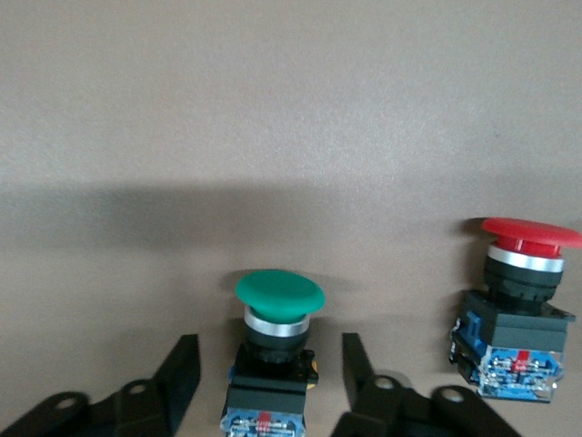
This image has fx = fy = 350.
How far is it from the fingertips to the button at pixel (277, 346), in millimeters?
I'd put it at 23 mm.
